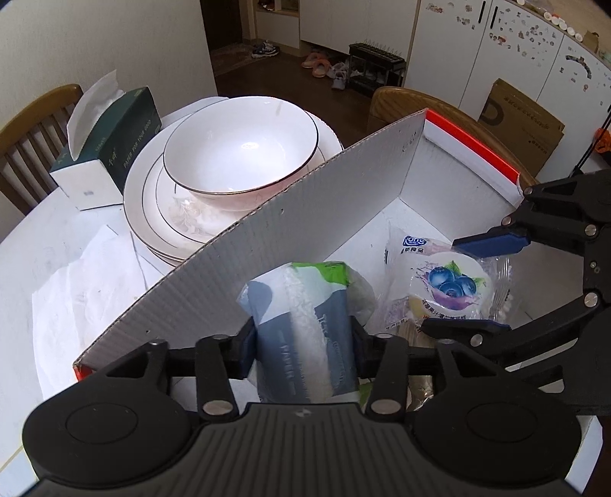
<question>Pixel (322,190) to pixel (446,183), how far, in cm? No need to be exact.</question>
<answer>12 cm</answer>
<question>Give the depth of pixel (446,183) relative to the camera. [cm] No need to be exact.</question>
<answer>21 cm</answer>
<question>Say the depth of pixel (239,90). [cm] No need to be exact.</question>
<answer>176 cm</answer>
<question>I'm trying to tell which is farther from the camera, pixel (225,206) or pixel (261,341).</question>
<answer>pixel (225,206)</answer>
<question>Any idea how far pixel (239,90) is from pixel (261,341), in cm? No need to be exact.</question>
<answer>208 cm</answer>
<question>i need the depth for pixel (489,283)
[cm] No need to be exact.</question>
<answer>15 cm</answer>
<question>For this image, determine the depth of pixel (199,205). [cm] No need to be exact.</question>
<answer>23 cm</answer>
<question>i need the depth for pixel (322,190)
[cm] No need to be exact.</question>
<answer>16 cm</answer>
